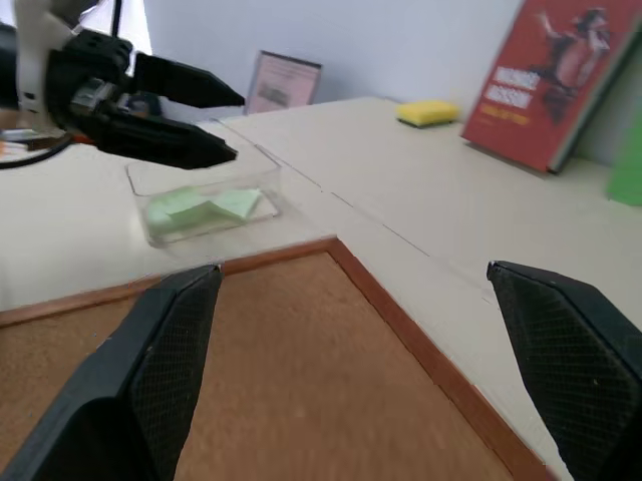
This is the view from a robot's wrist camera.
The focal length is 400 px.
### If I'm looking through this camera, how far away is point <253, 416> in mm?
207 millimetres from the camera.

### Can you tell how far point <564, 15> is from the camera in mm?
Point <564, 15> sits about 519 millimetres away.

### What's the depth of point <99, 50> in this frame in mm?
That's 211 millimetres.

### How much is the distance from point <564, 15> to point <246, 122> in mm?
Estimated: 498 millimetres.

### What is the direct line distance between point <463, 459> and point <532, 359> in mm?
Roughly 135 millimetres.

